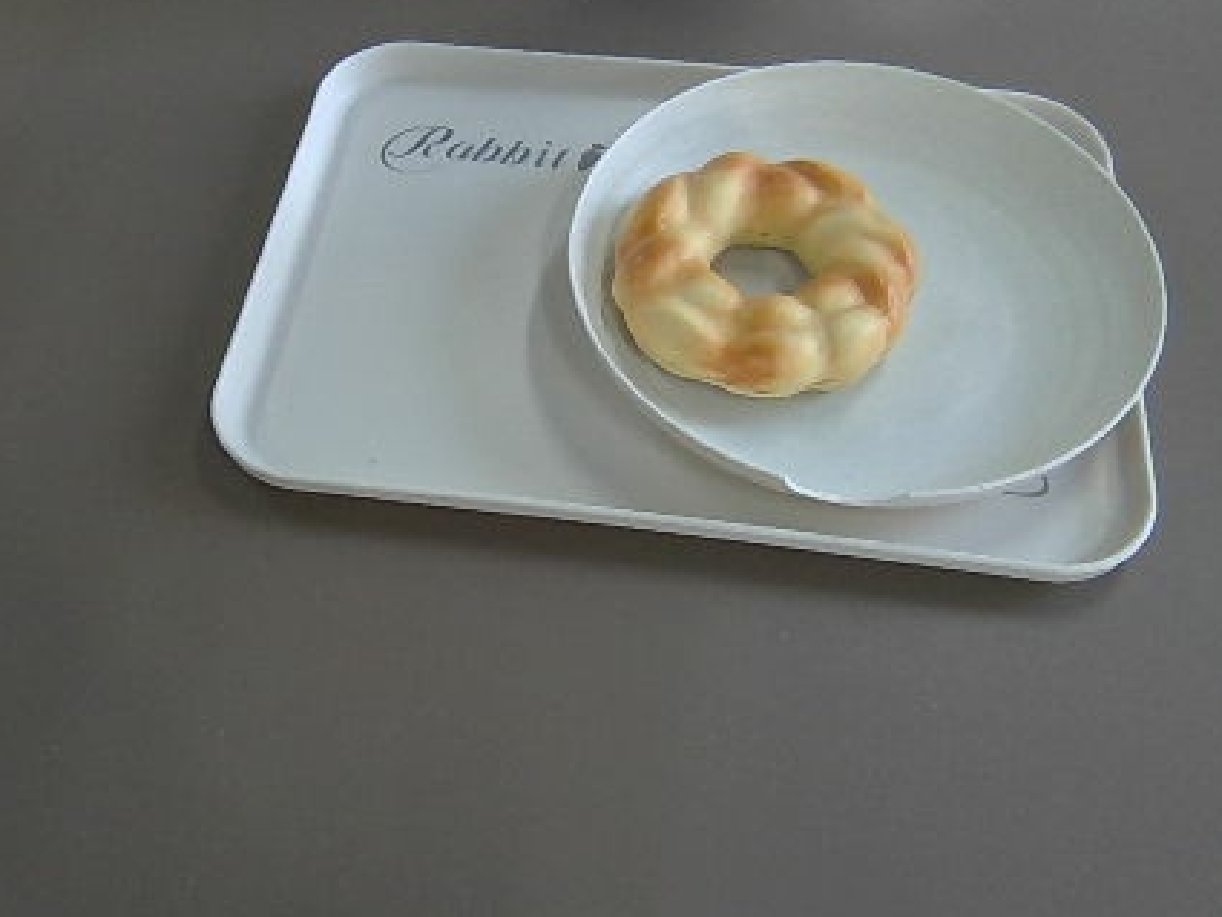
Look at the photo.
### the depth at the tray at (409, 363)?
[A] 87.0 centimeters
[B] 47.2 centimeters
B

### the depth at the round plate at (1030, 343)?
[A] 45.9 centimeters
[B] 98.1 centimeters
A

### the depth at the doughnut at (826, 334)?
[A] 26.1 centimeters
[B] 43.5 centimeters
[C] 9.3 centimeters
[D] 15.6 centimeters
B

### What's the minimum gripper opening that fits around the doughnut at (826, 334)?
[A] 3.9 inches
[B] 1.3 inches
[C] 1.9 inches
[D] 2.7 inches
A

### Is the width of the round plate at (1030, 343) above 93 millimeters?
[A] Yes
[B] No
A

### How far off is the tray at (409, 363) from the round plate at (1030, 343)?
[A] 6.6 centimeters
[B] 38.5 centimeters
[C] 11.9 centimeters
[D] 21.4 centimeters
D

